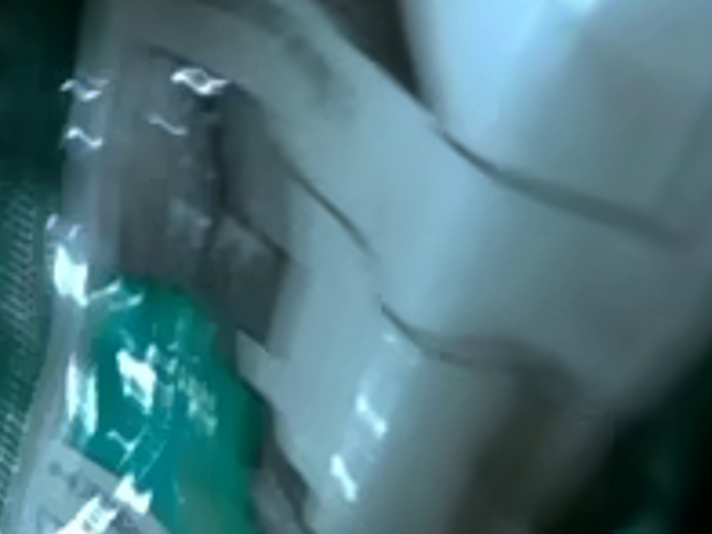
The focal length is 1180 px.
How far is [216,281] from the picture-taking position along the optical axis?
8.7 cm

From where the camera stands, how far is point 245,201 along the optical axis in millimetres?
84

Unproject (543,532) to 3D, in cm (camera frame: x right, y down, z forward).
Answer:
(1.2, 1.7, 8.0)

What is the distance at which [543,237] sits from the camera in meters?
0.070

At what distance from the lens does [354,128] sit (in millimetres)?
76

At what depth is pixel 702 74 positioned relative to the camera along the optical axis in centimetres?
6.5

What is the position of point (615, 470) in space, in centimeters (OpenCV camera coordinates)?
(1.6, 1.3, 7.8)

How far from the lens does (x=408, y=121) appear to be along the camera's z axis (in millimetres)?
72

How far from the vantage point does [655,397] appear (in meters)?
0.075

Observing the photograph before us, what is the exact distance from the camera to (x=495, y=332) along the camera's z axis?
0.238ft

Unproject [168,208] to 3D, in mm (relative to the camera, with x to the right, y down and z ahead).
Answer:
(-14, -4, 89)

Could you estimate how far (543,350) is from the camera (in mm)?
73
